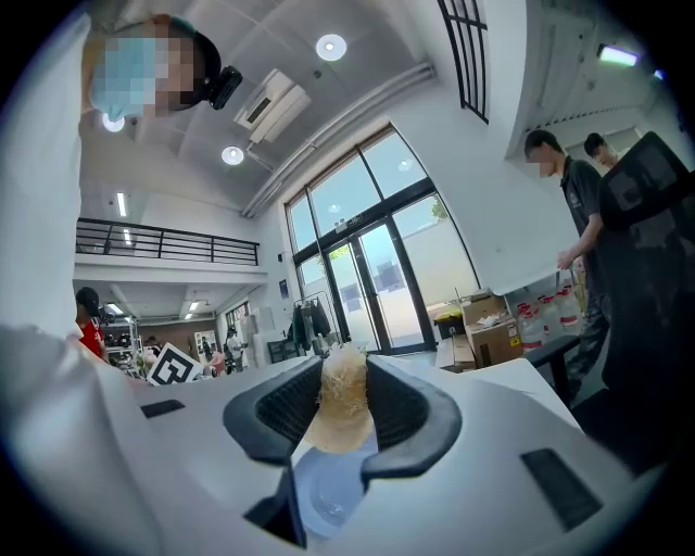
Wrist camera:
[request] How far off is the surface at (381, 276) from whoever took this picture? [feet]
[reply] about 9 feet
[request] Depth to the surface at (266, 176), please. [feet]
[reply] about 14 feet
[request] Estimate, in the real 3D scene, the distance from the surface at (265, 338) to the surface at (420, 263). [feet]
[reply] about 12 feet
[request] Does the surface at (265, 338) lie beyond 20 feet of the camera?
[reply] no
[request] Please compare the surface at (279, 232) and the surface at (420, 263) and say which is nearer to the camera.
[reply] the surface at (420, 263)
[request] How far is the surface at (438, 269) from where the picture was taken? [feet]
[reply] about 8 feet
[request] Compute the depth of the surface at (300, 232) in camera coordinates. [feet]
[reply] about 13 feet
[request] Next, the distance between the surface at (300, 232) and the surface at (279, 232). [feet]
[reply] about 2 feet
